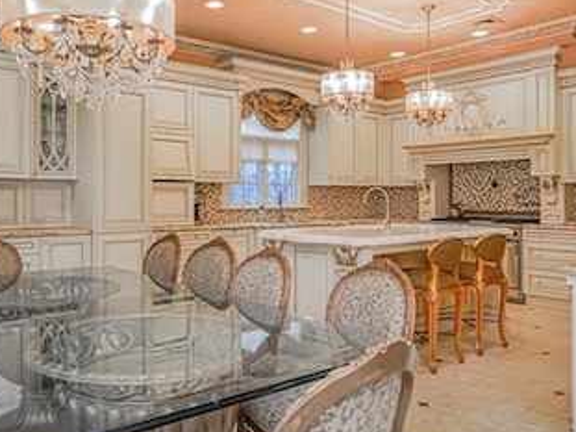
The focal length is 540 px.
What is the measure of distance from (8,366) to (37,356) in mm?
91

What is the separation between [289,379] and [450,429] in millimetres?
1654

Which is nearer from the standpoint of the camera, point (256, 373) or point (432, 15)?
point (256, 373)

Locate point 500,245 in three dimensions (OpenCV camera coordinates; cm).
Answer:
(157, 21, 425)

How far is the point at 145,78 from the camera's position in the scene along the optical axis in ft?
7.90

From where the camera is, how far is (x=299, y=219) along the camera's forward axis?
7147 mm

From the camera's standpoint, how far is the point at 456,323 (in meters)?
4.08

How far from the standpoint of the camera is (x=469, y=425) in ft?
9.71

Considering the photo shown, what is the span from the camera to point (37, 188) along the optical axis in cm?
483

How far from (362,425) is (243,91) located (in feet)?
17.9

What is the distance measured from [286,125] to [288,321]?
4898 mm

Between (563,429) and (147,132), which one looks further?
(147,132)

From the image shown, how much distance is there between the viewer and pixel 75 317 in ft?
7.45

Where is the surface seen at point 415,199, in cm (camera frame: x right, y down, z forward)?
(175, -24, 782)

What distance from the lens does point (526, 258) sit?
6.22 m

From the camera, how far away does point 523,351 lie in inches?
172

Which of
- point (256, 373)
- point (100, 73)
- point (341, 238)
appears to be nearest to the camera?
point (256, 373)

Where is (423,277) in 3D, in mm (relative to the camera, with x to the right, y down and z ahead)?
(975, 444, 4138)

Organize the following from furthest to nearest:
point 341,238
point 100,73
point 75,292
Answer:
1. point 341,238
2. point 75,292
3. point 100,73

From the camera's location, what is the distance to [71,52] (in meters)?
2.20

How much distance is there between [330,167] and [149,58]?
4920 millimetres

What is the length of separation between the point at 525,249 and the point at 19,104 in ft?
17.5
